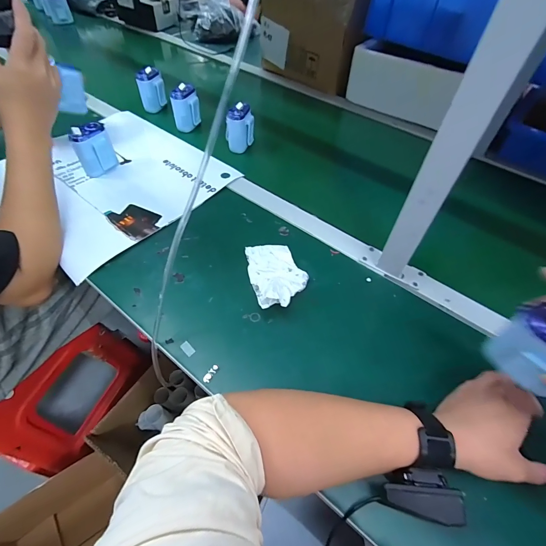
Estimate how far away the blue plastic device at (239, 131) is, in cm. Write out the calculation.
Opposite edges: (239, 101), (239, 154)
Physical span ≈ 11.3 cm
Span in pixels = 154 - 101 = 53 px
Focal length ≈ 310 px
Distance from the camera = focal length · physical span / span in pixels = 310 · 11.3 / 53 = 66.1 cm
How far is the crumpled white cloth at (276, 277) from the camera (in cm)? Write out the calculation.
Opposite edges: (248, 277), (308, 277)
Physical span ≈ 9.0 cm
Span in pixels = 308 - 248 = 60 px
Distance from the camera = focal length · physical span / span in pixels = 310 · 9.0 / 60 = 46.5 cm
